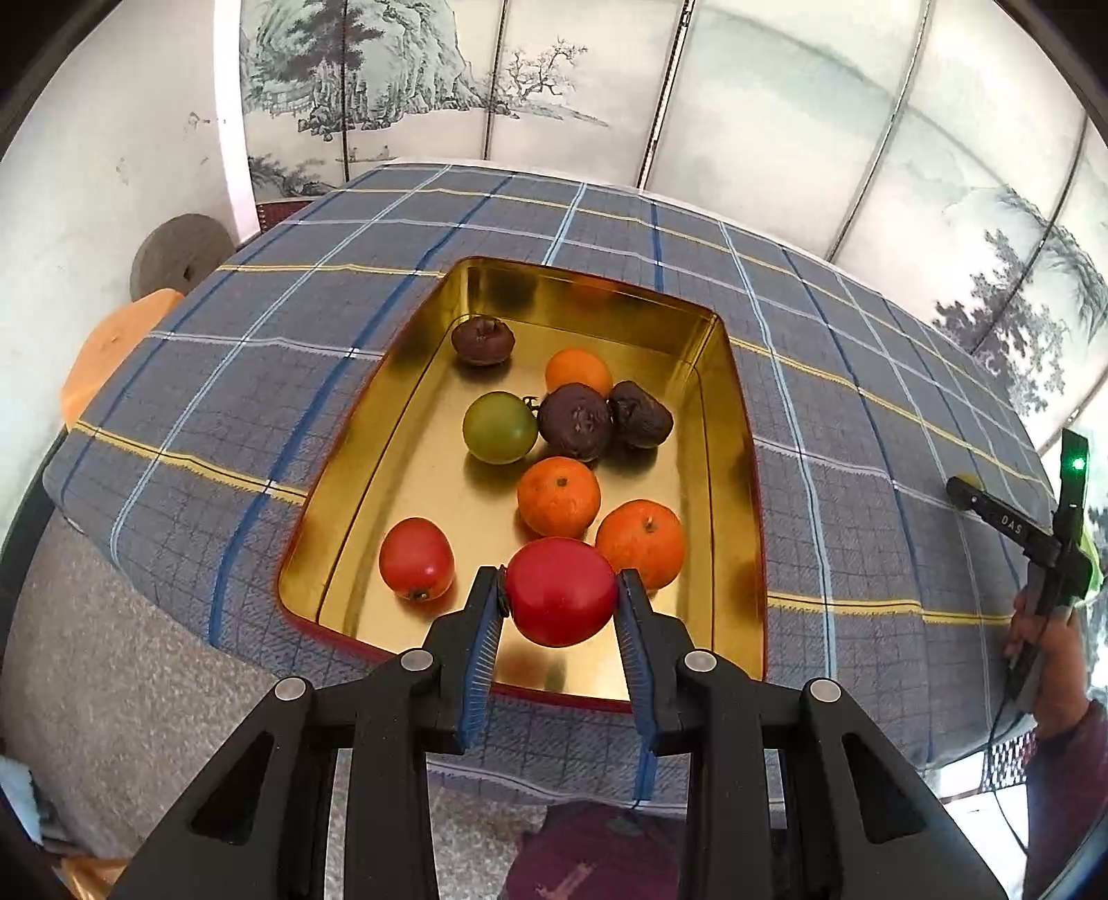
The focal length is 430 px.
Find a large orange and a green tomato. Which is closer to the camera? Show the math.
Large orange: at (640, 536), depth ≈ 16.8 cm
Green tomato: at (498, 426), depth ≈ 19.2 cm
Comparison: 16.8 < 19.2
Answer: large orange
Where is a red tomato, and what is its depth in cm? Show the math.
Position in the image: (559, 586)
Endpoints: (509, 601), (616, 580)
Size in pixels = √((616 − 509)² + (601 − 580)²) = 109 px
True size ≈ 2.8 cm
Depth = focal length × true size / size in pixels = 430 × 2.8 / 109 = 11.0 cm
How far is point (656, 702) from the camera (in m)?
0.067
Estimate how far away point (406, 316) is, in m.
0.278
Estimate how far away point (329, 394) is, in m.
0.228
